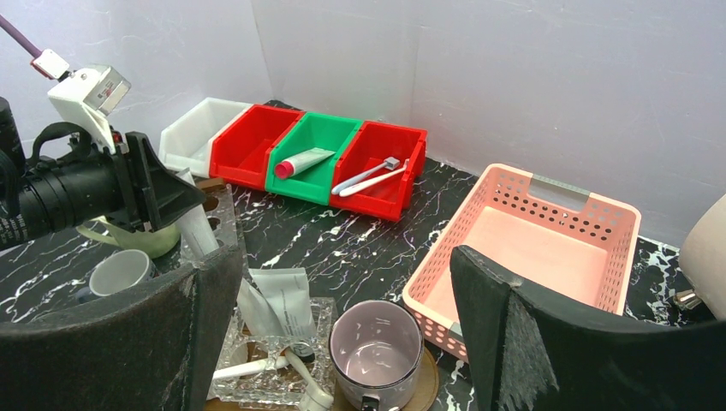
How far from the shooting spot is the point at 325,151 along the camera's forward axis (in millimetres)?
735

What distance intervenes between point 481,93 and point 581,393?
0.611m

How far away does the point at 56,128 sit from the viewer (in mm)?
318

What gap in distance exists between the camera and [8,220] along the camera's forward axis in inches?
11.11

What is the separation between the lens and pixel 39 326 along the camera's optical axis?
6.4 cm

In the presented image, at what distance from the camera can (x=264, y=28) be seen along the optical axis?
2.709ft

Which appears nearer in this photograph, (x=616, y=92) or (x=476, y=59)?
(x=616, y=92)

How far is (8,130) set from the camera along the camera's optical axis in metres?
0.259

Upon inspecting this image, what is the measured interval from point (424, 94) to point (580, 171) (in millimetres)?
293

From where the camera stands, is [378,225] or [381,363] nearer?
[381,363]

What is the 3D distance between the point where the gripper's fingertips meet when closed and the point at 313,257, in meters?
0.426

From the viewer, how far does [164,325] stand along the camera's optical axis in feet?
0.298

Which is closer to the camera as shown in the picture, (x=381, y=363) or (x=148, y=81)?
(x=381, y=363)

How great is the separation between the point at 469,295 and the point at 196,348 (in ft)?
0.285

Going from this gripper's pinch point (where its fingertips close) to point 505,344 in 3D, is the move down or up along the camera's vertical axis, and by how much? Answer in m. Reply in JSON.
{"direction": "down", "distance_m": 0.017}

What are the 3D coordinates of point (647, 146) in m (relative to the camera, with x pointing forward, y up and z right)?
(0.509, 0.087, 0.394)

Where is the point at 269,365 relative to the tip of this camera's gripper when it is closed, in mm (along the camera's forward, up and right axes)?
(195, -128, -80)

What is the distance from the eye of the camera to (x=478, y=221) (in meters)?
0.596

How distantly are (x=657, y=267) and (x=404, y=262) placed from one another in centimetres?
36.2

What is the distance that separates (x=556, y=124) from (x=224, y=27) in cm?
67.1

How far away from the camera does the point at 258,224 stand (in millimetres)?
622

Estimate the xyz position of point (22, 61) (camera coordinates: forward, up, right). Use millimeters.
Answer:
(542, 218, -503)

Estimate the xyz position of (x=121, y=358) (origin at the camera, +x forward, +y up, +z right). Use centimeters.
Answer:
(7.4, -3.0, -4.9)

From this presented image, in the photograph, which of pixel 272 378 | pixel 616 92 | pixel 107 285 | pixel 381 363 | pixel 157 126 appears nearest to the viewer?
pixel 272 378

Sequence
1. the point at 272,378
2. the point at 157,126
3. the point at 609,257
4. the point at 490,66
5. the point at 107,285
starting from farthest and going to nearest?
1. the point at 157,126
2. the point at 490,66
3. the point at 609,257
4. the point at 107,285
5. the point at 272,378

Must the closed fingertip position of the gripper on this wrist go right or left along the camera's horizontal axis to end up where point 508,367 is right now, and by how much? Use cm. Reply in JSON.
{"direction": "right", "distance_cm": 4.4}

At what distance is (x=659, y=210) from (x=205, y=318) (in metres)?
0.654
